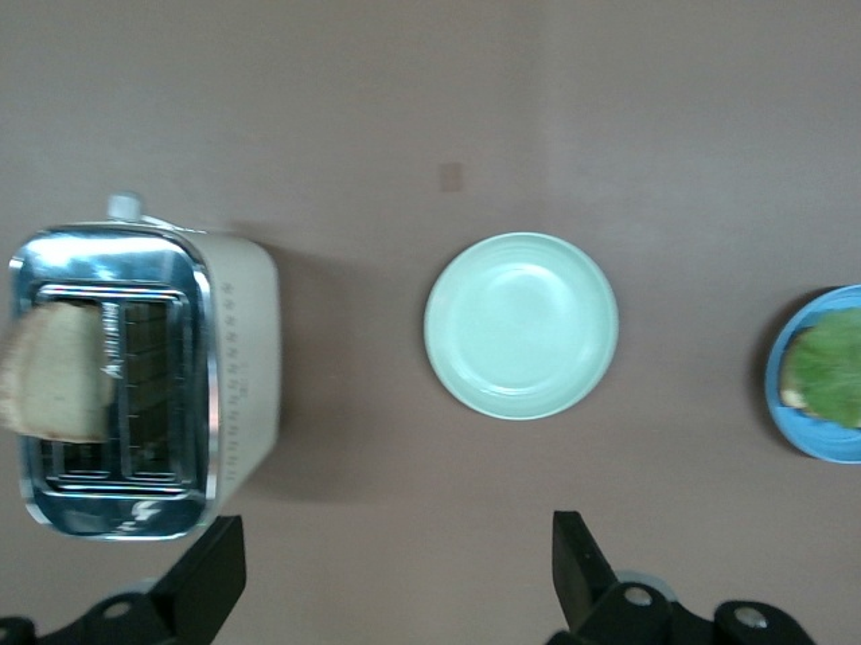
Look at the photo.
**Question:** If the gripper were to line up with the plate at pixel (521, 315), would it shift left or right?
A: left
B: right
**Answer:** B: right

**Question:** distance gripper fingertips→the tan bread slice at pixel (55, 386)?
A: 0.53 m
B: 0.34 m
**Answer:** B: 0.34 m

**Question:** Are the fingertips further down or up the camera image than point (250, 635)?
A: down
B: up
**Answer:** B: up

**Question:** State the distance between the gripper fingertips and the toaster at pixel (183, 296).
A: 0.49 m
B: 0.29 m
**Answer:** B: 0.29 m

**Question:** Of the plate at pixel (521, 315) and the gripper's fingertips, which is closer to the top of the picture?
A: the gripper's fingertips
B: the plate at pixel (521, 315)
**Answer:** B: the plate at pixel (521, 315)

